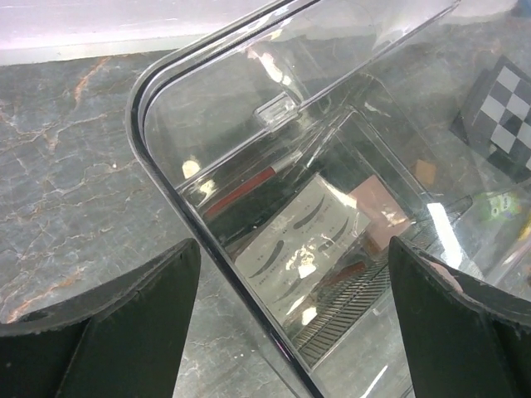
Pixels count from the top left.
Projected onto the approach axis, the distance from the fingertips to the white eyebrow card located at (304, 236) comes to 0.09 m.
